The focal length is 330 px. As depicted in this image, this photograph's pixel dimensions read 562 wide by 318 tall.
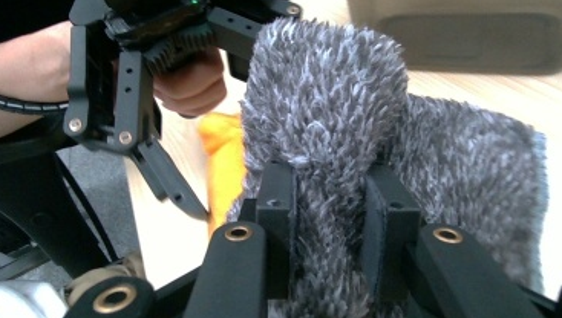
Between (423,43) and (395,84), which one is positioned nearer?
(395,84)

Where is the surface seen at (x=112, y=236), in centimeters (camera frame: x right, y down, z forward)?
(-58.4, 26.8, 117.0)

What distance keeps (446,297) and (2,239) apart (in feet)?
5.067

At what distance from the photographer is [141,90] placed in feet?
0.500

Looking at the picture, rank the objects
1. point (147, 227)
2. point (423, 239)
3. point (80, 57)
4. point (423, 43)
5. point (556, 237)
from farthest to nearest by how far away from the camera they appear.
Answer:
point (423, 43) → point (147, 227) → point (556, 237) → point (80, 57) → point (423, 239)

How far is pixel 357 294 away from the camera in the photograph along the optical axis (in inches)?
3.31

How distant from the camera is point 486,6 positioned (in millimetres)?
267

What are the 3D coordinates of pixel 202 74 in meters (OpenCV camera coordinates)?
(-0.048, -0.052, 0.205)

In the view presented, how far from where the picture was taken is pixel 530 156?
9.0cm

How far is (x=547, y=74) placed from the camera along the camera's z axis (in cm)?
28.9

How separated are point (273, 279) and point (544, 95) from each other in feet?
1.022

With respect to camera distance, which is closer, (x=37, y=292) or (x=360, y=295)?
(x=360, y=295)

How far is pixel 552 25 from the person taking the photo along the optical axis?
25.7 cm

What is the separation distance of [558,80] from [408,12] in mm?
143

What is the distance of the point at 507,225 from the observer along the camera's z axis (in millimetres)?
89

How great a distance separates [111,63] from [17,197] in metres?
0.326

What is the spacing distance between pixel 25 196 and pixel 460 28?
497 mm

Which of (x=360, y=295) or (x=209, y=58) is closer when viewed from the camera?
(x=360, y=295)

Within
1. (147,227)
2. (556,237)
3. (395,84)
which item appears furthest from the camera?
(147,227)

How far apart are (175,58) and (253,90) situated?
10.9 cm

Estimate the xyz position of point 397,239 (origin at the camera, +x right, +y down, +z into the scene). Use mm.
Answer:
(26, 18, 72)

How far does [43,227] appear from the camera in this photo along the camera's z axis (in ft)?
1.427

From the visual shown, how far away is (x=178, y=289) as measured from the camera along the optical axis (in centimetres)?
6.8
